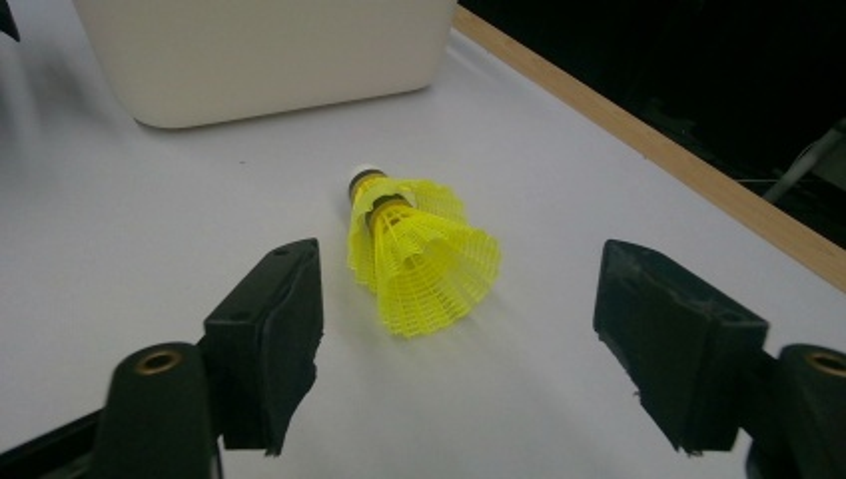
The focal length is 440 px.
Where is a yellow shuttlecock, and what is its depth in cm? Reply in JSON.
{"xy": [433, 288], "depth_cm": 23.0}
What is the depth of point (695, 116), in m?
1.437
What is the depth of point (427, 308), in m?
0.225
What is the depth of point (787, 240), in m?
0.353
